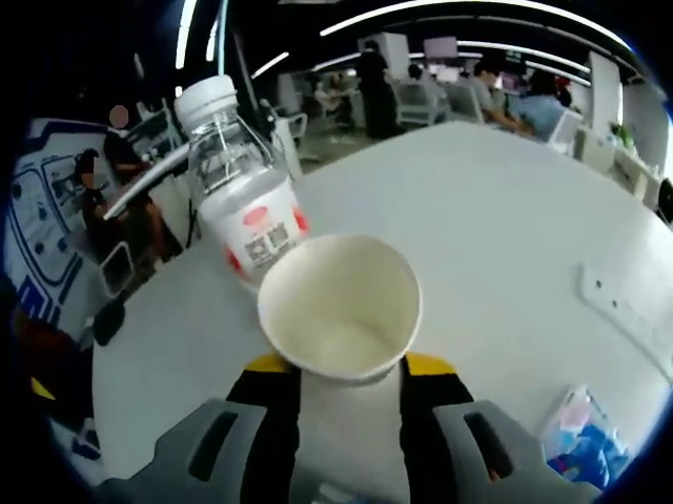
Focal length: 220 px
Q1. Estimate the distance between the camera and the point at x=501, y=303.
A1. 148 mm

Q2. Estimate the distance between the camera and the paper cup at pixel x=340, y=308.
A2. 125 mm

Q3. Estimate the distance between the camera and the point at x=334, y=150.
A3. 2816 mm

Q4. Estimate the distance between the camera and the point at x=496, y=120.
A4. 1264 mm

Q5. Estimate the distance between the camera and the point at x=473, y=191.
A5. 269 mm

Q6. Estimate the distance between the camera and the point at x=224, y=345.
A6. 166 mm

